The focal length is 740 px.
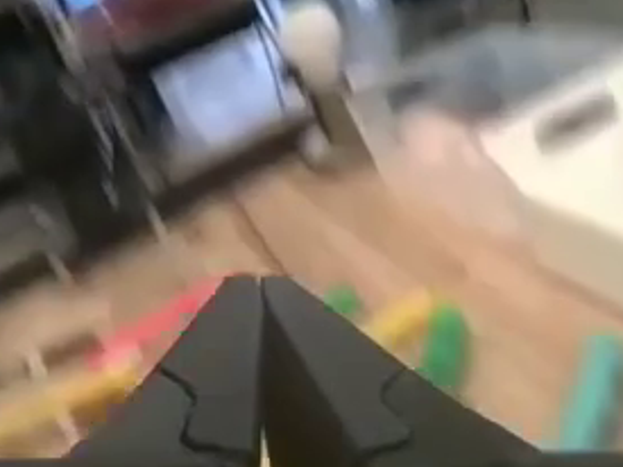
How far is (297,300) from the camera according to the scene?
96 millimetres

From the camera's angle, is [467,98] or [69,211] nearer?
[467,98]

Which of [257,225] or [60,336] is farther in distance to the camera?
[257,225]

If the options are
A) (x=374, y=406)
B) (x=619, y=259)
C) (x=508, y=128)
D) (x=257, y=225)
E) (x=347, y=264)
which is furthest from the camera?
(x=257, y=225)

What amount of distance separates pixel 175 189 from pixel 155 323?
22.8 cm

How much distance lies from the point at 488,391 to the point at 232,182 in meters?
0.440

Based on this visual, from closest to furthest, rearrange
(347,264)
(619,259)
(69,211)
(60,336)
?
(619,259) < (347,264) < (60,336) < (69,211)

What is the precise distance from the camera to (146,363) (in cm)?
50.8

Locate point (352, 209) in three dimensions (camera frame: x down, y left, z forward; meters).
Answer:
(-0.020, -0.031, 0.614)

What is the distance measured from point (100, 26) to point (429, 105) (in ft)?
2.091

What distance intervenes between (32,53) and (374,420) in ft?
1.824

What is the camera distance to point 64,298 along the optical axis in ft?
2.174

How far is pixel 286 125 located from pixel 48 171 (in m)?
0.265

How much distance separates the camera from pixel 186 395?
0.069m

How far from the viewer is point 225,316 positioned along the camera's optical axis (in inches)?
3.50

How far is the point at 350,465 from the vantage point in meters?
0.067

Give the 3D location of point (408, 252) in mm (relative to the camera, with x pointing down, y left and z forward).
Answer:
(12, -64, 519)

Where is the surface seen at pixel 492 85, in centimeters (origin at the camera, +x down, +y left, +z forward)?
(-12.8, -15.2, 65.5)

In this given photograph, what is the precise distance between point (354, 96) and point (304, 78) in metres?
0.090

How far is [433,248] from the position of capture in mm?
513

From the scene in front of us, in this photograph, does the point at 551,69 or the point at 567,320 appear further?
the point at 551,69

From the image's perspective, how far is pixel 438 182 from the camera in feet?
1.955

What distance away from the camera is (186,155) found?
0.832 meters
